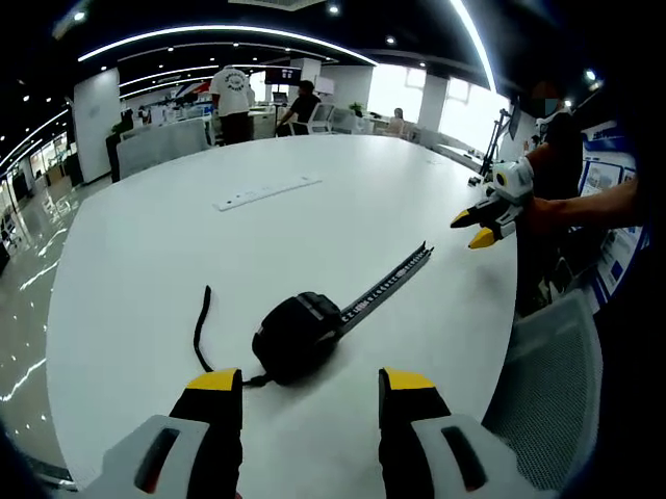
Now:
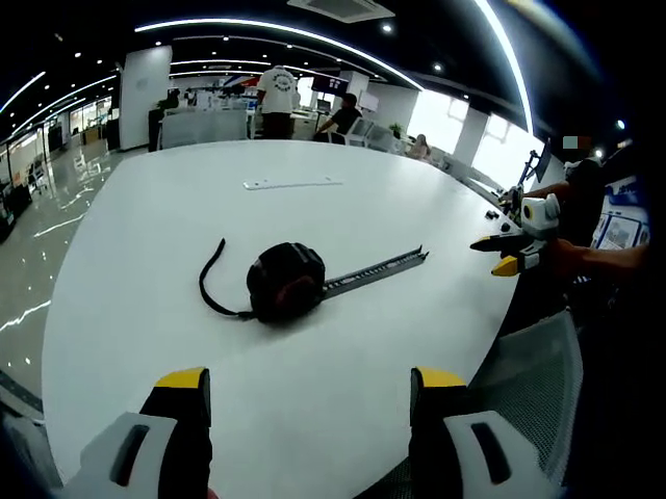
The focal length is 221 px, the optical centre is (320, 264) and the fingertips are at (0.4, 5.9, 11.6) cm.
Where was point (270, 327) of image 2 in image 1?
[290, 388]
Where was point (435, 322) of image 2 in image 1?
[457, 329]
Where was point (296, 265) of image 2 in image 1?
[310, 324]
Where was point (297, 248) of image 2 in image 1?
[306, 304]
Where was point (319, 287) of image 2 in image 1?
[337, 330]
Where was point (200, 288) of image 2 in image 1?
[198, 357]
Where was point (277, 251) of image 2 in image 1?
[282, 311]
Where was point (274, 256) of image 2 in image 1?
[279, 317]
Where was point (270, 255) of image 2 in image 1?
[274, 318]
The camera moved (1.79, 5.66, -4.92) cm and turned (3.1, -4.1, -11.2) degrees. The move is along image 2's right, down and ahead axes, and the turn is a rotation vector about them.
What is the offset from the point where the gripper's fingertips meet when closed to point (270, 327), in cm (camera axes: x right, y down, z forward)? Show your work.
Same point in image 1: (290, 388)
Lens distortion: too large to triangulate
Estimated depth ≈ 24.5 cm
Right of the camera ≈ -5.8 cm
Down from the camera ≈ 7.4 cm
From the fingertips = (right, down, depth) - fingertips = (-5.8, 7.4, 24.5) - (0.4, 5.9, 11.6) = (-6.2, 1.5, 12.9) cm
Would closing now pinch that exact spot? no
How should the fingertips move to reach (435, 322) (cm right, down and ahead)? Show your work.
Same point in image 1: (457, 329)
Lens distortion: too large to triangulate
Estimated depth ≈ 30.0 cm
Right of the camera ≈ 17.9 cm
Down from the camera ≈ 9.1 cm
From the fingertips = (right, down, depth) - fingertips = (17.9, 9.1, 30.0) - (0.4, 5.9, 11.6) = (17.5, 3.2, 18.4) cm
Would closing now pinch that exact spot? no
